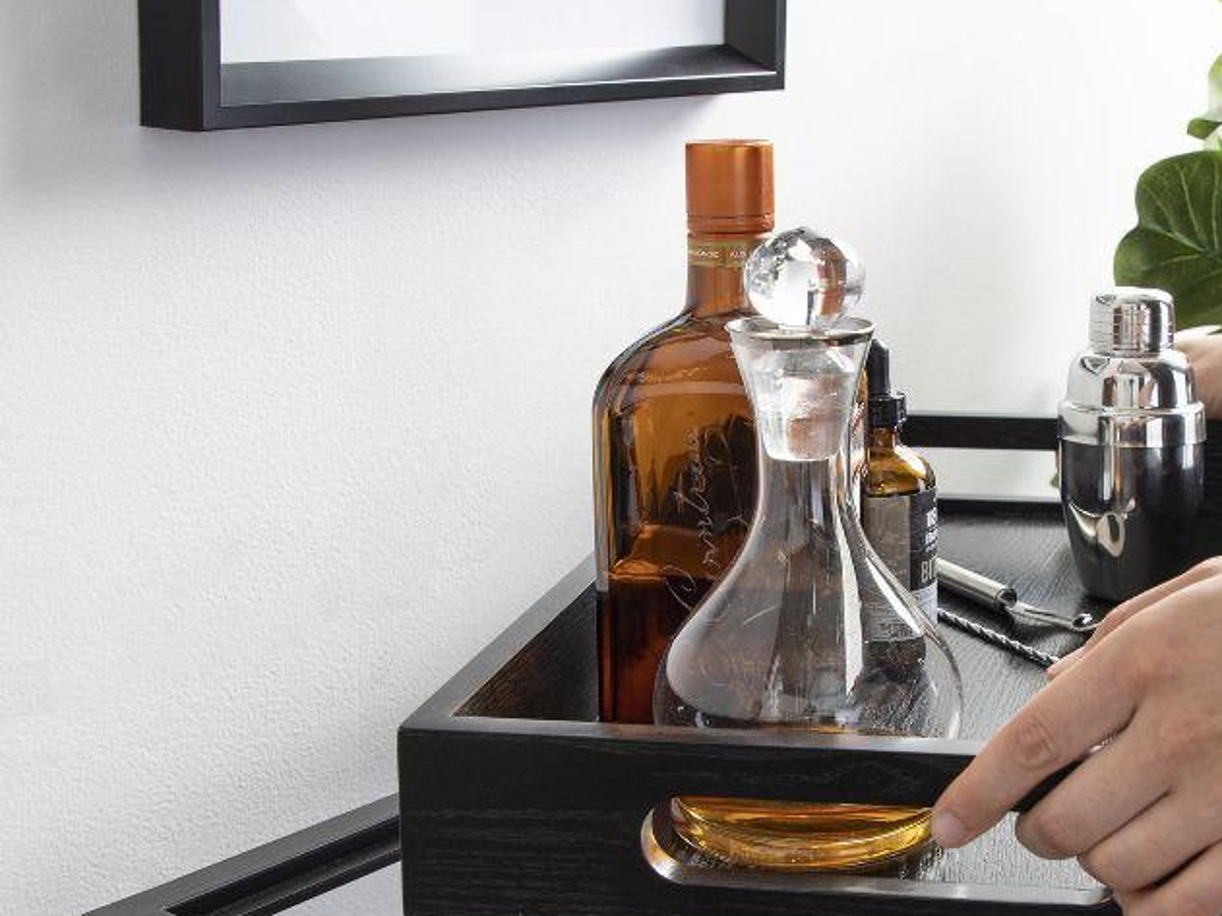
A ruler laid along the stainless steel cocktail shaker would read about 16 cm.
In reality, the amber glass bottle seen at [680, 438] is 8 cm wide.
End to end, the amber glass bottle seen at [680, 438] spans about 27 cm.
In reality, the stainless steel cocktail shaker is 8 cm wide.
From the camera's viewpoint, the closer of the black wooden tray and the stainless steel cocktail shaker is the black wooden tray.
